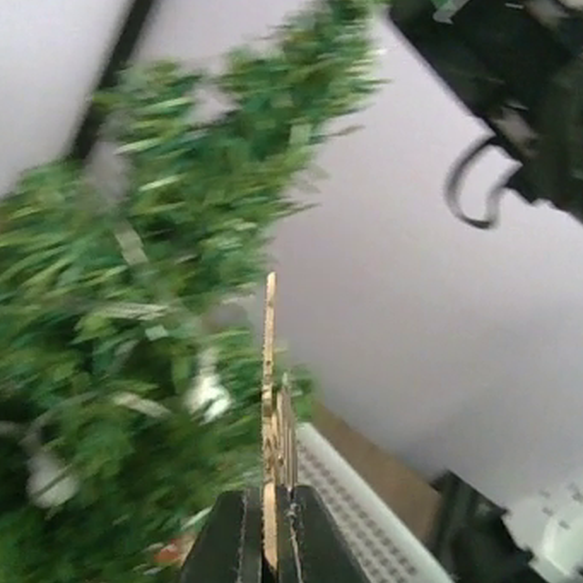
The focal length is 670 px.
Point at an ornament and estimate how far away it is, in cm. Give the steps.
Position in the image: (53, 484)
Edge pixels: (27, 462), (66, 501)
Apparent span = sqrt((66 - 27)^2 + (501 - 462)^2) = 55 px
Actual span ≈ 1.9 cm
Distance = focal length * actual span / apparent span = 670 * 1.9 / 55 = 23.1 cm
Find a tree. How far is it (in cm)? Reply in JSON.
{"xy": [48, 414], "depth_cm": 23.0}
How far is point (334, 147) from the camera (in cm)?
91.3
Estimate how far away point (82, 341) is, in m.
0.237
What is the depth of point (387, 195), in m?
0.897
